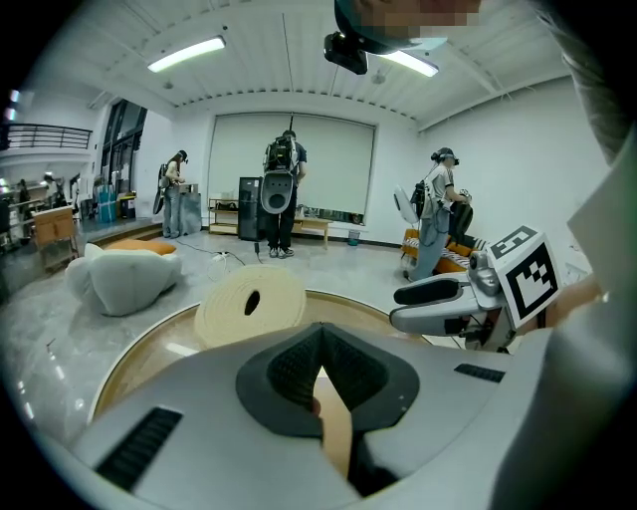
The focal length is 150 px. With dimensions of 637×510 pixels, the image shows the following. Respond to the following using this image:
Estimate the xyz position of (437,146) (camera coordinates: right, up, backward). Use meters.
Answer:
(2.589, 2.317, -2.349)

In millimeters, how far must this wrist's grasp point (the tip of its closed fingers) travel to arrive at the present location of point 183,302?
1193

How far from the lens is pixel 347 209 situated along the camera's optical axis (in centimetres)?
320.3

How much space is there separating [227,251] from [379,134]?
3543mm

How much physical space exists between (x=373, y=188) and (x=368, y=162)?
23.88 inches

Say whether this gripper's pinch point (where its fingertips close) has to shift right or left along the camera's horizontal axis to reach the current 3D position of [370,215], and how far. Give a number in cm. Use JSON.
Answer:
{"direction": "right", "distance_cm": 111.1}

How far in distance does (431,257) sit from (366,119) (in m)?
3.000

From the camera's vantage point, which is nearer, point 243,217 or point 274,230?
point 274,230

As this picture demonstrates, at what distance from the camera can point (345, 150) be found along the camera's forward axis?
280.5cm

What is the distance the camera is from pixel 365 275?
5.870 ft

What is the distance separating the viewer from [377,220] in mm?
3121

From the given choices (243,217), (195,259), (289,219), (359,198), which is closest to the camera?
(195,259)

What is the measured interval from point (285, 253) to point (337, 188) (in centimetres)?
196.9

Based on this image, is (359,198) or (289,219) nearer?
(289,219)

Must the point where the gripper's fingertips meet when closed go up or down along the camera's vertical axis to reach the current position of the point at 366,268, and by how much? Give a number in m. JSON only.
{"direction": "down", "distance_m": 0.165}

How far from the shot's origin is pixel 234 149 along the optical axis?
2.672 metres

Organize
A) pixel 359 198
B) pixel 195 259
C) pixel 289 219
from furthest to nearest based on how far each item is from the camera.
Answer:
pixel 359 198
pixel 289 219
pixel 195 259

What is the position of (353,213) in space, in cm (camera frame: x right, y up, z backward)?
(77.6, 87.1, -323.1)

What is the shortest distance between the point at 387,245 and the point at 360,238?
0.691 m

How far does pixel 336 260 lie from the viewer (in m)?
2.102

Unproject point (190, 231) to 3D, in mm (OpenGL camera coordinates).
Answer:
(-2628, 432, -2500)

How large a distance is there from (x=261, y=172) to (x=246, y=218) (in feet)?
3.927

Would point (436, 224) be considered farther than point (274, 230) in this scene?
No

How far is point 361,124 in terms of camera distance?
8.527 ft

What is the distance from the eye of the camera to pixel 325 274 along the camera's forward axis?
163.2cm

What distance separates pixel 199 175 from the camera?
261.3 centimetres

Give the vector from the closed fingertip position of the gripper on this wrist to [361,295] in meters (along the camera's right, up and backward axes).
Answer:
(0.390, -0.345, -1.225)
